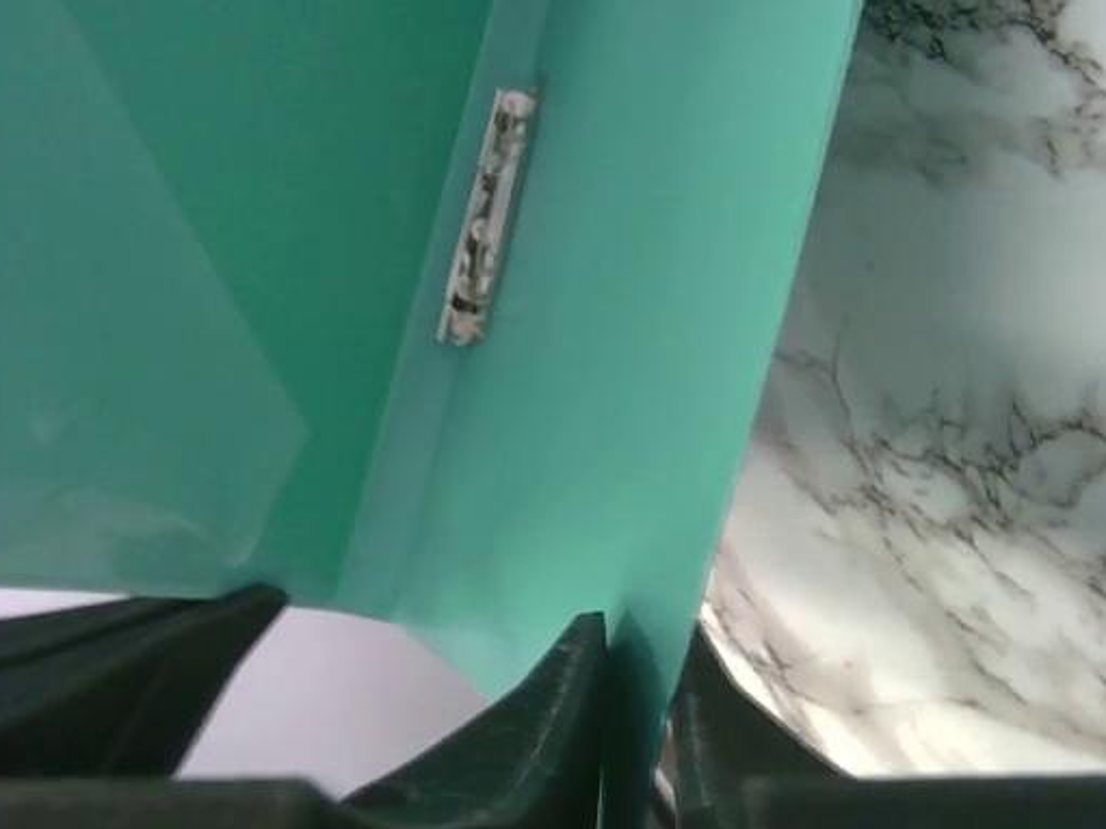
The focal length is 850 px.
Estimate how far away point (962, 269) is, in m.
0.186
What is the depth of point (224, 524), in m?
0.250
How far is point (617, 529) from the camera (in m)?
0.156
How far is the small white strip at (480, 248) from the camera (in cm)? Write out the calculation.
Actual size ≈ 7.4 cm
Edge pixels: (456, 344), (521, 90)
Apparent size = √((521 − 456)² + (344 − 90)²) = 262 px
Distance from the camera = focal length × actual size / apparent size = 850 × 7.4 / 262 = 24.0 cm
